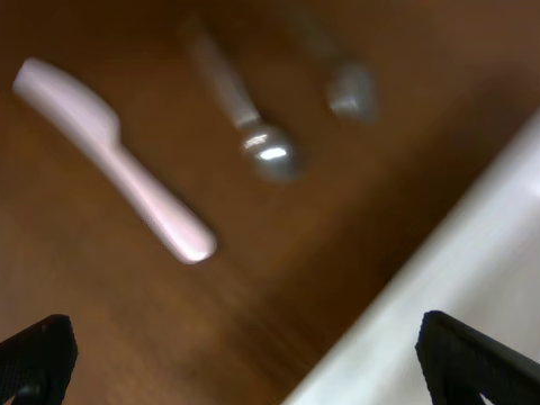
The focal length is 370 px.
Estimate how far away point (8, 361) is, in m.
0.070
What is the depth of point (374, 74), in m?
0.270
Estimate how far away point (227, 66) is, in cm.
26.1
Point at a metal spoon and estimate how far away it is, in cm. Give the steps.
Position in the image: (267, 147)
Opposite edges: (188, 43), (291, 179)
Size in the image = √((291 - 188)² + (179 - 43)²) = 171 px
Real size ≈ 12.2 cm
Distance from the camera = focal length · real size / size in the image = 370 · 12.2 / 171 = 26.4 cm
